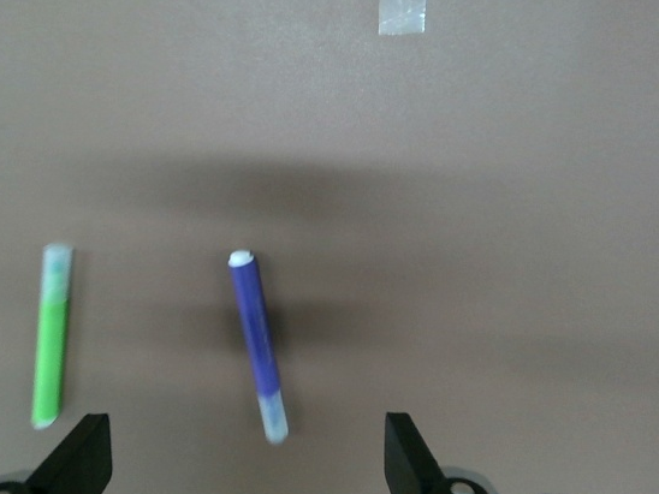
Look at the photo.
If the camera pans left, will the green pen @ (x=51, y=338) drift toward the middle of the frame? yes
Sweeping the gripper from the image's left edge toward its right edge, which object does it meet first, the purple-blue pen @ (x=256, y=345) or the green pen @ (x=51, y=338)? the green pen
